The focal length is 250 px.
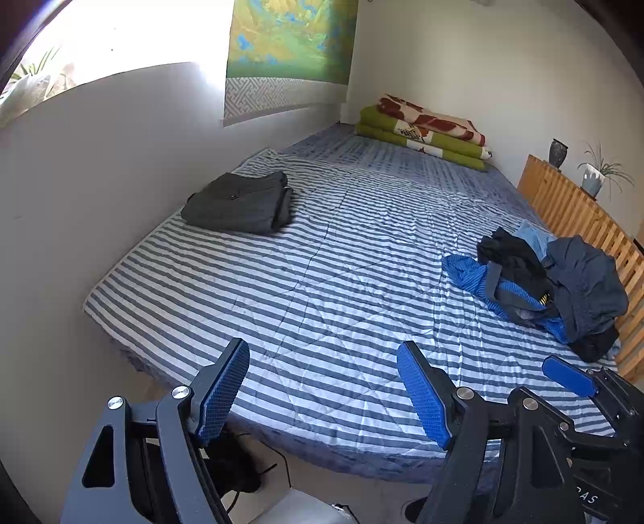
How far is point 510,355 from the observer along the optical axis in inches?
14.63

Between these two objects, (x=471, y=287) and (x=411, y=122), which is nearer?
(x=471, y=287)

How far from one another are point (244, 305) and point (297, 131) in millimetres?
1169

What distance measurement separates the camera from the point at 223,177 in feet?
2.31

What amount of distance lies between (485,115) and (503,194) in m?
0.77

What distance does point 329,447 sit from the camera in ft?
0.90

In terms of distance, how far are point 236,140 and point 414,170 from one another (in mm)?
830

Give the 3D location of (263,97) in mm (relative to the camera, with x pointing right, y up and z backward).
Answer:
(-232, 680, -770)

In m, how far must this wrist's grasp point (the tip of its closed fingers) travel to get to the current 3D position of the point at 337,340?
0.28

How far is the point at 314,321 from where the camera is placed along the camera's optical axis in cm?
41.9

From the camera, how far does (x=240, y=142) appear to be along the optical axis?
82.9 cm

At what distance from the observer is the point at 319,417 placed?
0.977 ft

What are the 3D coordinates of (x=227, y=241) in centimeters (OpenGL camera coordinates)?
(-22.9, 7.5, -56.0)

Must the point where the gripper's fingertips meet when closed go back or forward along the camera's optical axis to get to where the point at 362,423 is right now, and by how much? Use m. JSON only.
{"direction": "forward", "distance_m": 0.162}

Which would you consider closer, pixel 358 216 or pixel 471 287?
pixel 471 287

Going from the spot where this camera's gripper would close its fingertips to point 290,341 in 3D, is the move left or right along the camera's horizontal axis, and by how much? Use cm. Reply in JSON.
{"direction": "left", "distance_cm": 5.2}

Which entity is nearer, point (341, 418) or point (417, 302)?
point (341, 418)

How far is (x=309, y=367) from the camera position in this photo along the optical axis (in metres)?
0.36

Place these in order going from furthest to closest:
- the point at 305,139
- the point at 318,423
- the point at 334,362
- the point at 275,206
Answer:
1. the point at 305,139
2. the point at 275,206
3. the point at 334,362
4. the point at 318,423

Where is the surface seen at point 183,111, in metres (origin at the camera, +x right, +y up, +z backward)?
(-0.390, 0.450, -0.503)

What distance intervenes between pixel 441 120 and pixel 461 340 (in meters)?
1.57

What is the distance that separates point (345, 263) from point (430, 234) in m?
0.29

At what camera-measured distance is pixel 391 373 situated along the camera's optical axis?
35.4 cm

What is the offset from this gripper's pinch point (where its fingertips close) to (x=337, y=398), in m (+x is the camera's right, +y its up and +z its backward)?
(0.020, -0.141, -0.190)

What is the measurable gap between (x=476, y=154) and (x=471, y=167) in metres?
0.10

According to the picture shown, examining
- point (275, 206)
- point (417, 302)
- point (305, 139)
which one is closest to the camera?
point (417, 302)

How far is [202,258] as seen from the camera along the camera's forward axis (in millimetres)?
511
